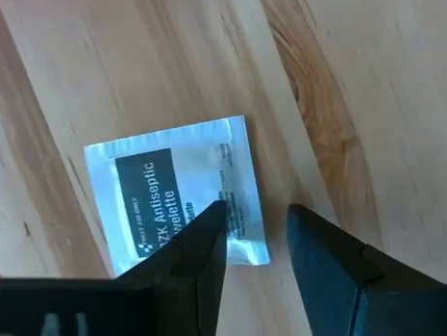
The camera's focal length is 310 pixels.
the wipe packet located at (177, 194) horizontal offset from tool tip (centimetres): left by 3.0
